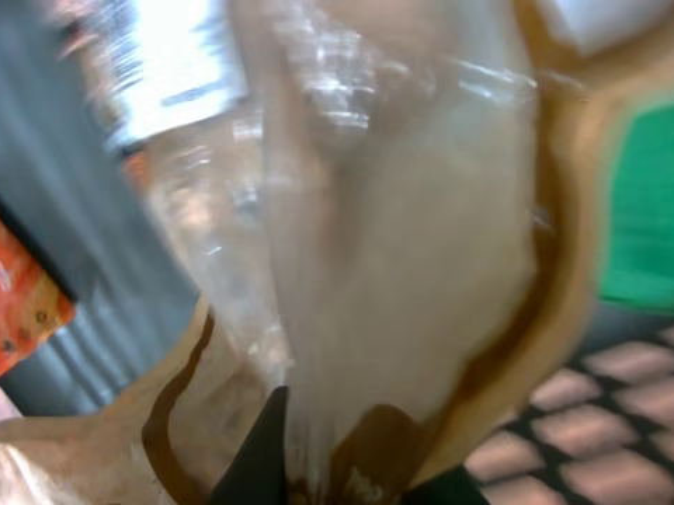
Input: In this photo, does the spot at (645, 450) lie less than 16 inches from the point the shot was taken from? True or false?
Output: true
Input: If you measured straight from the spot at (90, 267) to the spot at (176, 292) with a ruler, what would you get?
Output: 1.5 inches
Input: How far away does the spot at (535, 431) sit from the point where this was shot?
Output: 7.5 inches
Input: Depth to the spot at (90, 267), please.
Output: 7.9 inches
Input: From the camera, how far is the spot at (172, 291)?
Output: 8.2 inches
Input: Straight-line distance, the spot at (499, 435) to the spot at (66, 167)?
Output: 8.4 inches
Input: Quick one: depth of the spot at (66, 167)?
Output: 7.3 inches
